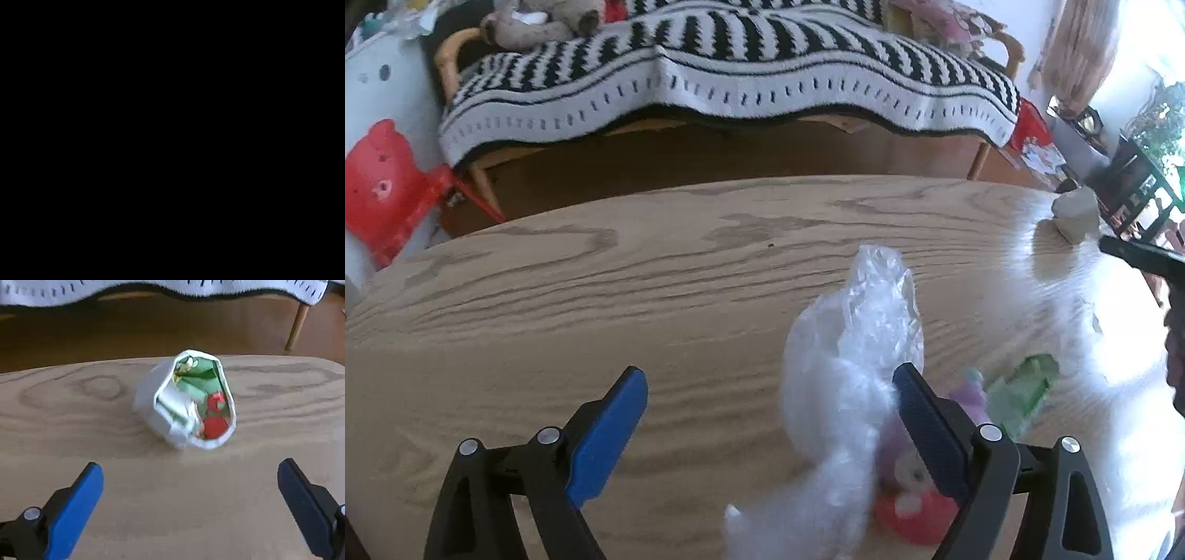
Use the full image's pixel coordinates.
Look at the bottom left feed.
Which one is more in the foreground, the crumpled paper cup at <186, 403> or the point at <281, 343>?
the crumpled paper cup at <186, 403>
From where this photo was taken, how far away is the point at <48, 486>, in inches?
~6.4in
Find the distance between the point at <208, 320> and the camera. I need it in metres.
~1.026m
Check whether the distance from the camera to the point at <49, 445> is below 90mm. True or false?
false
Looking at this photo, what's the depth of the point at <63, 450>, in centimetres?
~18.0cm
